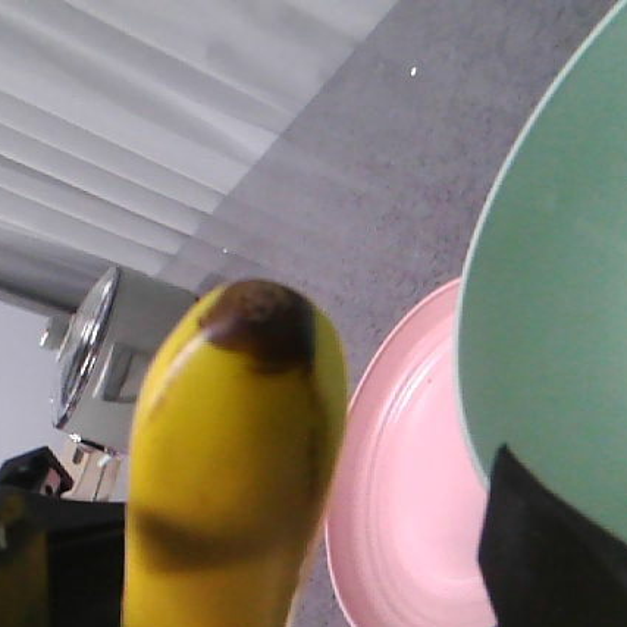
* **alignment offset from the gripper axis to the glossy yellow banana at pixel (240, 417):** 0.3 centimeters to the left, 2.4 centimeters up
